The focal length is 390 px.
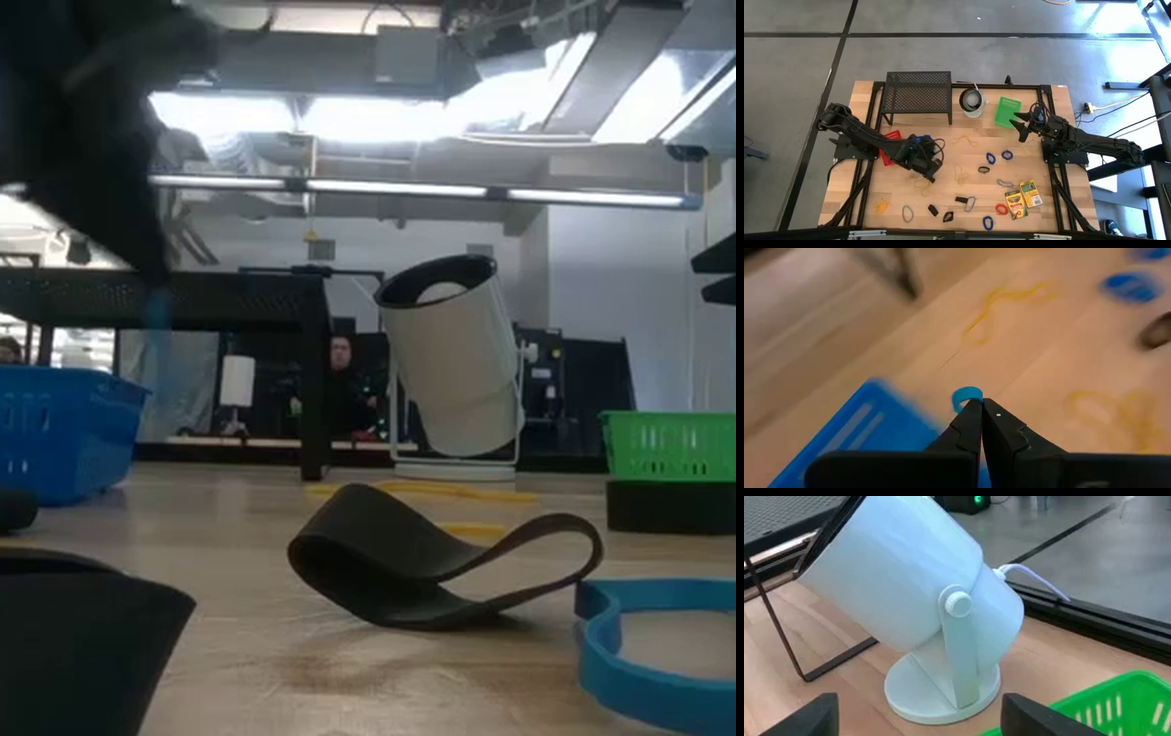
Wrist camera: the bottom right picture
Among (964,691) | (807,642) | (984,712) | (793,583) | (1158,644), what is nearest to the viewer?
(964,691)

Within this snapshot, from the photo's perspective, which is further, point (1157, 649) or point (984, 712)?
point (1157, 649)

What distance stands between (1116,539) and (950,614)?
97.39 inches

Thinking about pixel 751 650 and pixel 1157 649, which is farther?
pixel 751 650

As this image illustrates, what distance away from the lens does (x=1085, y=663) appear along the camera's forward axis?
0.353m

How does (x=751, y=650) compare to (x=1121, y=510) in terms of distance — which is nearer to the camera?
(x=751, y=650)

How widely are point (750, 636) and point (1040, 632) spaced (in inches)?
14.68

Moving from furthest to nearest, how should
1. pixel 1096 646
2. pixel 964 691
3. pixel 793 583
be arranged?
pixel 793 583 > pixel 1096 646 > pixel 964 691

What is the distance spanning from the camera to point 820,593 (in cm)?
25.7

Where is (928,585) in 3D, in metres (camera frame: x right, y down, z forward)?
(-0.019, -0.019, 0.246)

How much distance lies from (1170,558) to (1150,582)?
281 mm

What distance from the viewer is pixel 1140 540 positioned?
7.976 feet

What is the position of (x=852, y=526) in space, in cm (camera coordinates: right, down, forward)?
(-6.1, -5.1, 22.0)

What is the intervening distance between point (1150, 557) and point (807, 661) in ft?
7.152

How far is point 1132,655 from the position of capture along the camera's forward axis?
0.354 m

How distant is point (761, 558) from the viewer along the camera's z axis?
2.329ft

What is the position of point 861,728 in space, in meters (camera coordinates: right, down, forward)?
(-0.081, 0.096, 0.317)

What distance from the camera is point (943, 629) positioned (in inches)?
10.24

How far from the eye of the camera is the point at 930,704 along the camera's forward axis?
318 mm

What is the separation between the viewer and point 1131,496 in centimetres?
309.2

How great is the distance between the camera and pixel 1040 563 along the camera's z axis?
7.807 ft

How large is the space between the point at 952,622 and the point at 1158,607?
5.841 feet

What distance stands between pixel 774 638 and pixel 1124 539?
2.379m
